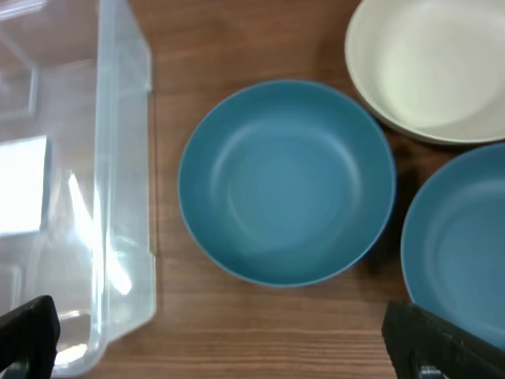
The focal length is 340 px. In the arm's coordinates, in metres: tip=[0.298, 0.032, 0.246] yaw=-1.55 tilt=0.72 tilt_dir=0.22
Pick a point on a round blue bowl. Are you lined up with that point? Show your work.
Round blue bowl: at (486, 240)
Going straight down, the gripper lands at: (275, 291)
Offset right in the picture: about 0.195 m
Offset up in the picture: about 0.045 m
Picture right, in the arm's axes = (cos(yaw), sin(yaw)) = (cos(-1.55), sin(-1.55)) = (0.021, -1.000)
Picture up, in the arm's axes = (-sin(yaw), cos(yaw)) = (1.000, 0.021)
Move = offset right * picture right + offset up * picture up = 0.195 * (0.021, -1.000) + 0.045 * (1.000, 0.021) = (0.049, -0.194) m
Goal = tip + move = (0.298, 0.032) + (0.049, -0.194) = (0.347, -0.162) m
Length of the move = sqrt(0.049^2 + (-0.194)^2) = 0.200 m
Lined up (within 0.02 m)? 0.200 >= 0.02, so no
